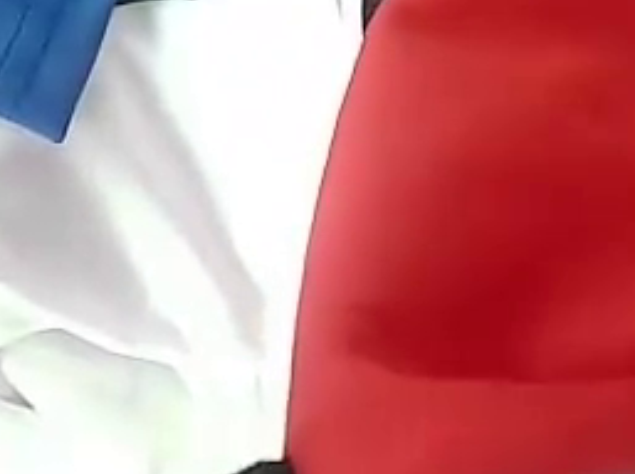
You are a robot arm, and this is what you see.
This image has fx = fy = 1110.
Can you tell how far the surface at (137,290) is from the camera? -> It's roughly 24.1 centimeters from the lens.
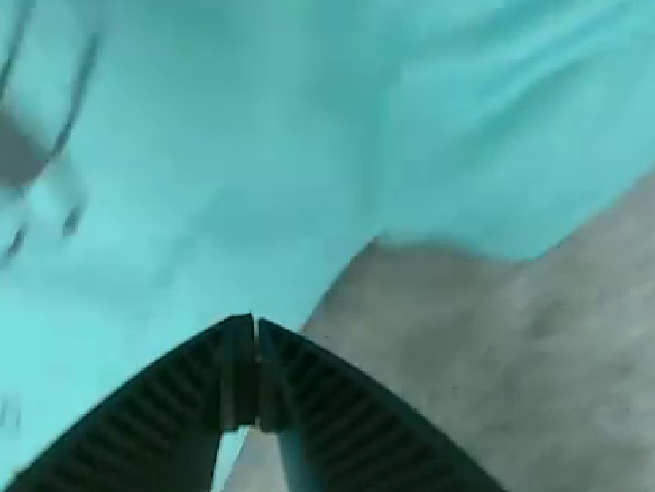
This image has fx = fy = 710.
Can you tell how far the surface at (246,484) is from the camera? -> It's roughly 23.5 centimeters from the lens.
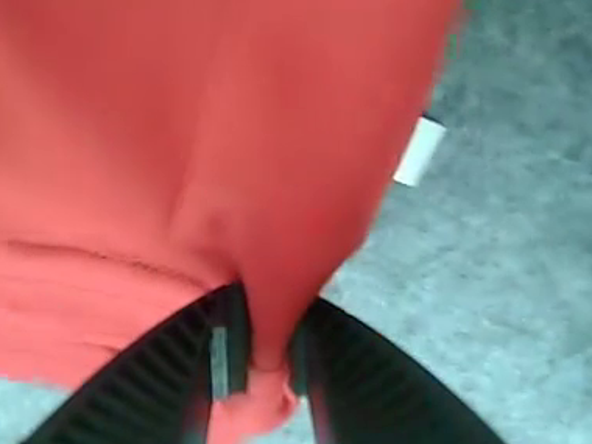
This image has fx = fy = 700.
Can you tell how far the surface at (309,128) is from the camera? -> It's roughly 12.9 centimeters from the lens.
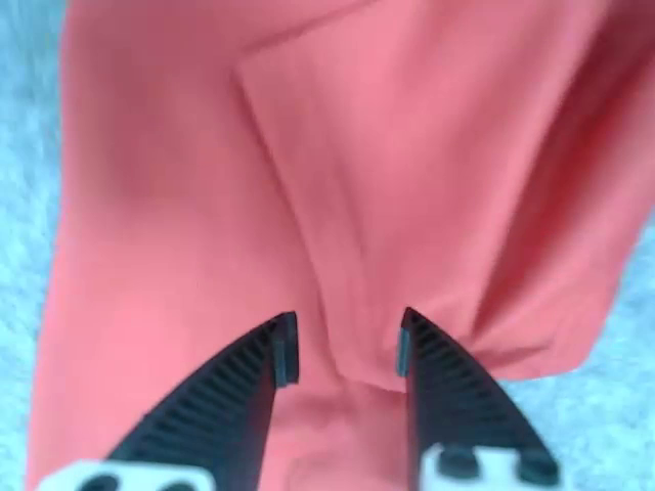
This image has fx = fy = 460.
Can you tell how far the surface at (159,276) is from the camera? -> It's roughly 16.2 centimeters from the lens.
